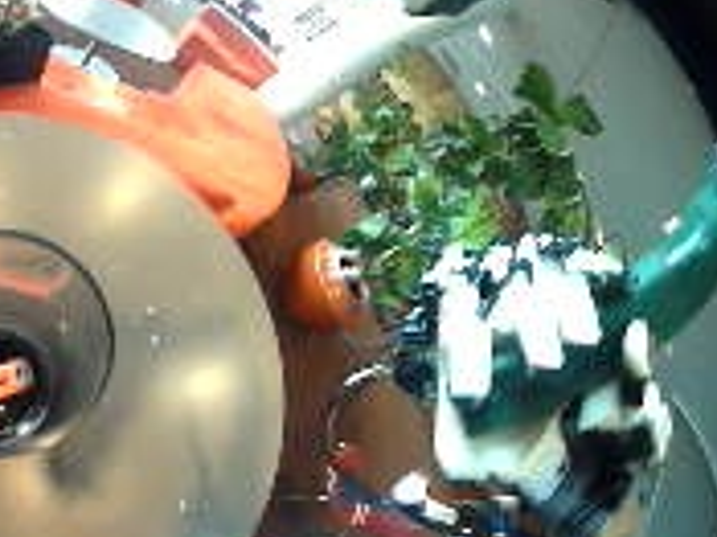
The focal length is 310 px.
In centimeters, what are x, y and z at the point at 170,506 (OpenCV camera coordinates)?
(-23.8, 33.2, 28.4)

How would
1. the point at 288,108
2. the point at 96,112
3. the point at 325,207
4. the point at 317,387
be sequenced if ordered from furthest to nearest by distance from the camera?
1. the point at 325,207
2. the point at 288,108
3. the point at 317,387
4. the point at 96,112

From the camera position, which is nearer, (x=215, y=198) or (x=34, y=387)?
(x=34, y=387)

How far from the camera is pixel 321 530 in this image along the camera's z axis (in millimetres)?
1636

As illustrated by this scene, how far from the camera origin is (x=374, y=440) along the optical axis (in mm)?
2894

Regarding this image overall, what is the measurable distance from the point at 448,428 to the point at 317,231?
3.351 metres

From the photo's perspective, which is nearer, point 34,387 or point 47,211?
point 34,387

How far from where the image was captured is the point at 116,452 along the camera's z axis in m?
0.254

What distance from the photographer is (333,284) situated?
6.564ft

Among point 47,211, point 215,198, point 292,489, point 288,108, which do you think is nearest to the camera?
point 47,211

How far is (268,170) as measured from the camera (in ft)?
6.585

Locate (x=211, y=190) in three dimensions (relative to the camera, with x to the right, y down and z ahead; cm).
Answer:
(-46.1, -28.2, 96.2)

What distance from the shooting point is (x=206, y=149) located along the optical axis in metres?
1.016

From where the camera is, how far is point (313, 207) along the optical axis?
367.8 centimetres

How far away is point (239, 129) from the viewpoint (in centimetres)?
193.6

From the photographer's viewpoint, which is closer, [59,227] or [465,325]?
[465,325]

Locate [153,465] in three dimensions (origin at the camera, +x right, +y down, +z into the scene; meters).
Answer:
(-0.264, 0.267, 0.293)

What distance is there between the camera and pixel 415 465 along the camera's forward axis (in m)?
3.944

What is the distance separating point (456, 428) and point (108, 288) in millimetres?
466

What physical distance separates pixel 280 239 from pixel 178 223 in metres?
2.078

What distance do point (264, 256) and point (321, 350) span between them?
0.903 metres

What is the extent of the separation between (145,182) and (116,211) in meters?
0.116

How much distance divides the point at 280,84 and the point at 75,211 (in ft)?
9.878
